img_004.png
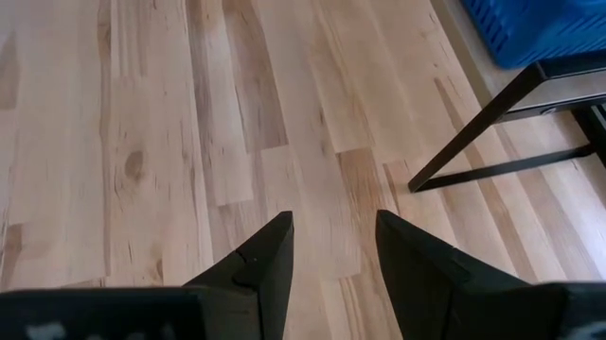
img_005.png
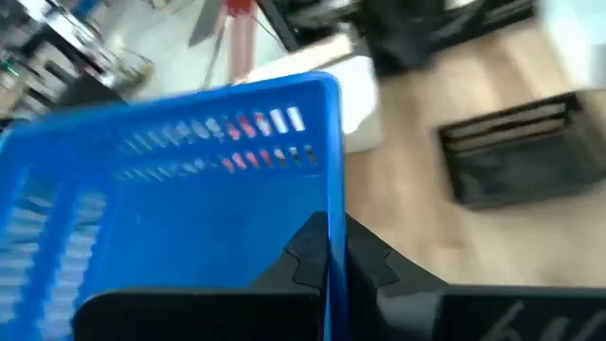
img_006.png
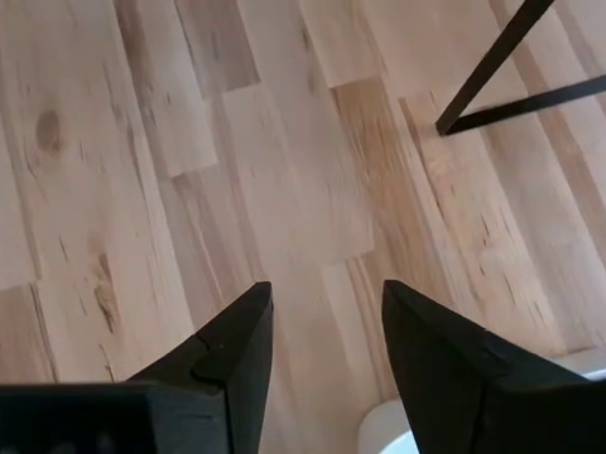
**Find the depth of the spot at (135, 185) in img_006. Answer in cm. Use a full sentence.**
The distance from the camera to the spot at (135, 185) in img_006 is 27.6 centimetres.

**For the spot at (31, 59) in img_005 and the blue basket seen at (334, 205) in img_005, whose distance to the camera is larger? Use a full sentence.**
Ranking the spot at (31, 59) in img_005 and the blue basket seen at (334, 205) in img_005 by depth, the farther comes out as the spot at (31, 59) in img_005.

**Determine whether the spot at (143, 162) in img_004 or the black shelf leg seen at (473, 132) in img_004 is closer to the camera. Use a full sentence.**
Between the black shelf leg seen at (473, 132) in img_004 and the spot at (143, 162) in img_004, the nearer to the camera turns out to be the black shelf leg seen at (473, 132) in img_004.

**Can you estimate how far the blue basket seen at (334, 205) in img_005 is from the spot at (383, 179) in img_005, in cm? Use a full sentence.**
Taking depth into account, the spot at (383, 179) in img_005 and the blue basket seen at (334, 205) in img_005 are 37.2 centimetres apart.

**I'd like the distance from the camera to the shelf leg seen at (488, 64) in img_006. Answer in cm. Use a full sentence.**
The z-distance from the camera to the shelf leg seen at (488, 64) in img_006 is 20.6 centimetres.

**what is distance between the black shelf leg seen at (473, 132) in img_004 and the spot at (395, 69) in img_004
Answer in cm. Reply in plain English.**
Straight-line distance, the black shelf leg seen at (473, 132) in img_004 to the spot at (395, 69) in img_004: 19.1 centimetres.

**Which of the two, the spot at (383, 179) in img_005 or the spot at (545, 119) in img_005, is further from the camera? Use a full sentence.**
Checking the spot at (383, 179) in img_005 against the spot at (545, 119) in img_005, the farther from the camera turns out to be the spot at (383, 179) in img_005.

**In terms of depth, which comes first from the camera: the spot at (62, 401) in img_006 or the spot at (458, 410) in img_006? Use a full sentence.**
Of the spot at (62, 401) in img_006 and the spot at (458, 410) in img_006, nearest the camera position is the spot at (62, 401) in img_006.

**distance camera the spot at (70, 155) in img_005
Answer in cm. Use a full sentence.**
The range from the camera to the spot at (70, 155) in img_005 is 17.8 centimetres.

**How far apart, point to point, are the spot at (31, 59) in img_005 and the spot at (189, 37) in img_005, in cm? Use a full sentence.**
Taking depth into account, the spot at (31, 59) in img_005 and the spot at (189, 37) in img_005 are 165.7 centimetres apart.

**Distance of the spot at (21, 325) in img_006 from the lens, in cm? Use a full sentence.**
The spot at (21, 325) in img_006 has a depth from the camera of 25.8 centimetres.

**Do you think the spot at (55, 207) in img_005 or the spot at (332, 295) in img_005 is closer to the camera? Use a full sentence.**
For the spot at (55, 207) in img_005 versus the spot at (332, 295) in img_005, closer to the camera is the spot at (332, 295) in img_005.

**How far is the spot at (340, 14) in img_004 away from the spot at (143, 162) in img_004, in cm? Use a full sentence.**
Going straight from the spot at (340, 14) in img_004 to the spot at (143, 162) in img_004 covers 28.8 centimetres.

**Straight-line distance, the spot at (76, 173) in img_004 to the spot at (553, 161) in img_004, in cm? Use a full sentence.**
The estimated distance from the spot at (553, 161) in img_004 to the spot at (76, 173) in img_004 is 48.6 centimetres.

